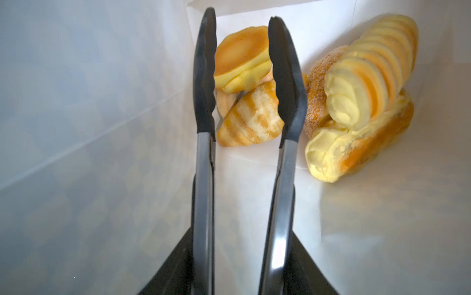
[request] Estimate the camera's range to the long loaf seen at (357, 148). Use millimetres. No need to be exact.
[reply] About 186 millimeters
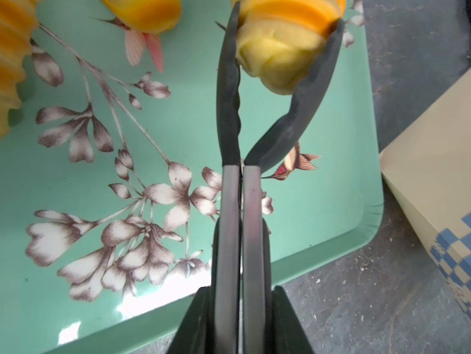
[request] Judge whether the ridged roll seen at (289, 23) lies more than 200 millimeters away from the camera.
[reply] No
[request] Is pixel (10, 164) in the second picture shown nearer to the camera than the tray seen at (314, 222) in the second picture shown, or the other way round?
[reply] Pixel (10, 164) in the second picture shown
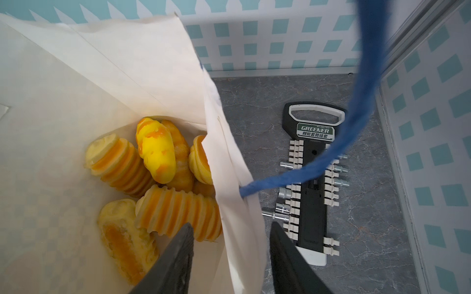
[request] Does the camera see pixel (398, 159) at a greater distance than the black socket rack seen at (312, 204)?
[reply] Yes
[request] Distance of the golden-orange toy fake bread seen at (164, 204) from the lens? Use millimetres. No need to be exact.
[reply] About 244 millimeters
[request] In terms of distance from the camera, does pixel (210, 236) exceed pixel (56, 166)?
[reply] Yes
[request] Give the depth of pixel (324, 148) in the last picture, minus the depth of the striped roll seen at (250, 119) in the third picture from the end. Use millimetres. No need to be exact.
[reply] 94 millimeters
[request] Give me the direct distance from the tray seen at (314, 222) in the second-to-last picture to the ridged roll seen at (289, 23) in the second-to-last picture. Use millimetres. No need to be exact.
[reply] About 187 millimeters
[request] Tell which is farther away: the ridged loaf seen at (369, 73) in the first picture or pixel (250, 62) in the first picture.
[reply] Pixel (250, 62) in the first picture
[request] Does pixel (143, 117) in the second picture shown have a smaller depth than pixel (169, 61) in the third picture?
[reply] No
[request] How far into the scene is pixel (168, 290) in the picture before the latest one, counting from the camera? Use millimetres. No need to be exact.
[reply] About 176 millimeters
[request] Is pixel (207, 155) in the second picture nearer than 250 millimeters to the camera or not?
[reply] Yes
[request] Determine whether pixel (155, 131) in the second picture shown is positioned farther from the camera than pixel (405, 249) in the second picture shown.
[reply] No
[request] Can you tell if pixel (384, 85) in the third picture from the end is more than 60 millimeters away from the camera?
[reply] Yes
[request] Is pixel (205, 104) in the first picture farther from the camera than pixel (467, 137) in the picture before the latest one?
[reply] No
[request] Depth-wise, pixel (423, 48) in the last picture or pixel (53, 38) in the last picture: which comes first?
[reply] Pixel (53, 38) in the last picture
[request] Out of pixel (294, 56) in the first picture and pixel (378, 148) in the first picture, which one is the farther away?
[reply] Pixel (378, 148) in the first picture
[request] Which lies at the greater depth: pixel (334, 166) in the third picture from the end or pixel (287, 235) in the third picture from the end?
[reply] Pixel (334, 166) in the third picture from the end
